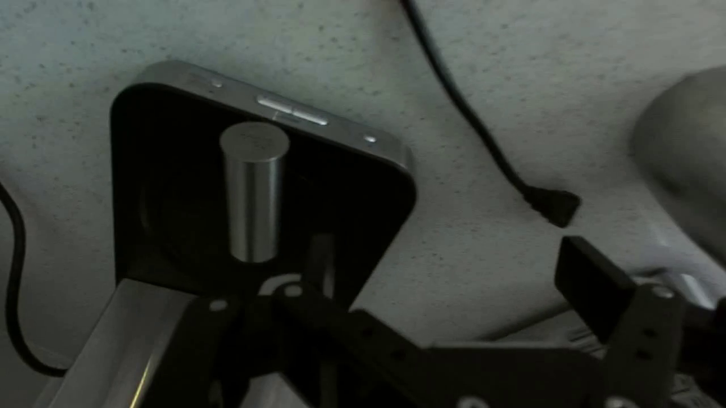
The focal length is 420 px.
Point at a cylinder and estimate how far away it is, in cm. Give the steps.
Location: (253, 140)
Endpoints: (226, 192), (281, 192)
Size in pixels = 281 − 226 = 55 px
Real size ≈ 2.8 cm
Depth = focal length × real size ÷ size in pixels = 420 × 2.8 ÷ 55 = 21.4 cm
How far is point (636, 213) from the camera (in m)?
0.311
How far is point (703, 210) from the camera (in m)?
0.221
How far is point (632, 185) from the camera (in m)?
0.293
